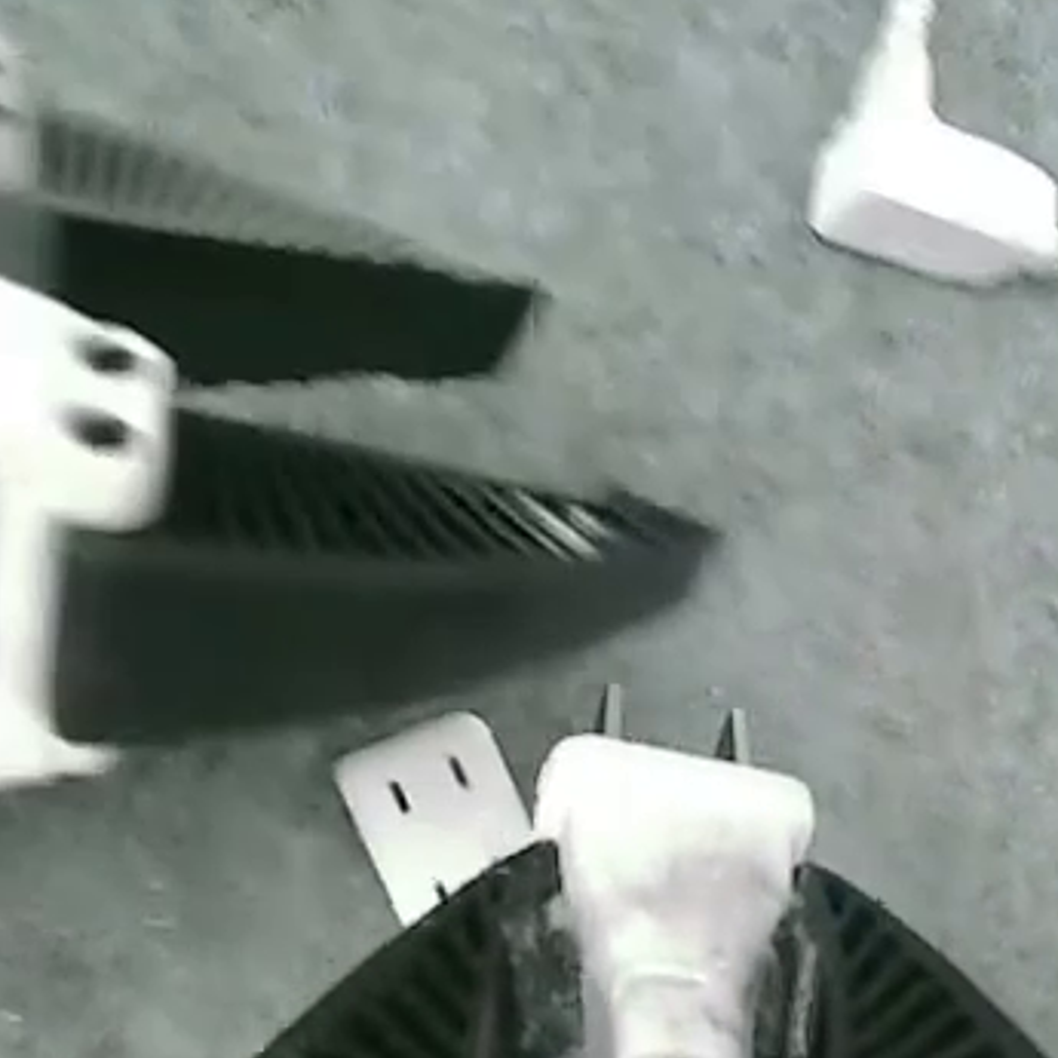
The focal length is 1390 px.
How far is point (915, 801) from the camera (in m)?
0.33
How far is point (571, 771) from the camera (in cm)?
13.1
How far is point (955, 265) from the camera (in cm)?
32.7
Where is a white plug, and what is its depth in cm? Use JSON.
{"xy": [924, 194], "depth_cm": 30.1}
